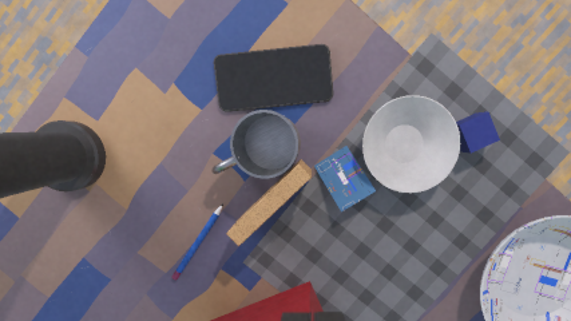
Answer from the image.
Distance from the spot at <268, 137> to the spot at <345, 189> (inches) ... 5
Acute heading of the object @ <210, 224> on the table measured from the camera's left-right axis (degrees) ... 56
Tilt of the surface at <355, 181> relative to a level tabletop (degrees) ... 27
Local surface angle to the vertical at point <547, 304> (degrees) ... 90
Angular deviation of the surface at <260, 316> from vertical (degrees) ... 0
